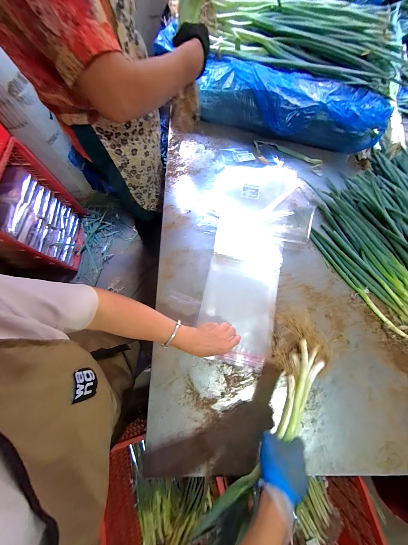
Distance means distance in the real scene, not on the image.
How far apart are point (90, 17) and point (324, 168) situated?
718 mm

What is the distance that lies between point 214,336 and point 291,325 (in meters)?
0.177

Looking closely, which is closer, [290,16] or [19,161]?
[290,16]

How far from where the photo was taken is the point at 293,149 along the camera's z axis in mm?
718

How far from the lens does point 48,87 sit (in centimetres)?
42.7

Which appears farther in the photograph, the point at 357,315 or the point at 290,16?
the point at 290,16

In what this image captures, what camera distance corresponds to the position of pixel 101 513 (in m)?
0.219

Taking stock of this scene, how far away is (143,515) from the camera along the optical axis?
3.280ft

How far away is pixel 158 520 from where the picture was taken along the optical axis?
1006 millimetres

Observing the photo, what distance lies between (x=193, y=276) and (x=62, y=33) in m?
0.505

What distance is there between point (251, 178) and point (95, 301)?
607 millimetres

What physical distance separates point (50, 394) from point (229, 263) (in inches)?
18.35

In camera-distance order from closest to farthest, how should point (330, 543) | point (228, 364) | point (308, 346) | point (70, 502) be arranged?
point (70, 502) < point (308, 346) < point (228, 364) < point (330, 543)

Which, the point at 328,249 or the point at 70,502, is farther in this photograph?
the point at 328,249

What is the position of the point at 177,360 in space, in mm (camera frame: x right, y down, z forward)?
(-71, 233, 519)

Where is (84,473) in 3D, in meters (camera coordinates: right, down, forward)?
(-0.132, 0.222, 0.215)

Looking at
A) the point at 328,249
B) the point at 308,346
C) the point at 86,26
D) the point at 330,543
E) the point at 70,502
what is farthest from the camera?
the point at 330,543

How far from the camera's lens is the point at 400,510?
0.619 m

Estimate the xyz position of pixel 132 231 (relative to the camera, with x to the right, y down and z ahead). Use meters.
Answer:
(-0.573, -0.329, 1.567)

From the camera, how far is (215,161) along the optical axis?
710mm

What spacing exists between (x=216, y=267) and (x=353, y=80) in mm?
735

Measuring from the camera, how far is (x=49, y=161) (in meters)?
1.220

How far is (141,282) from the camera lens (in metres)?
1.445
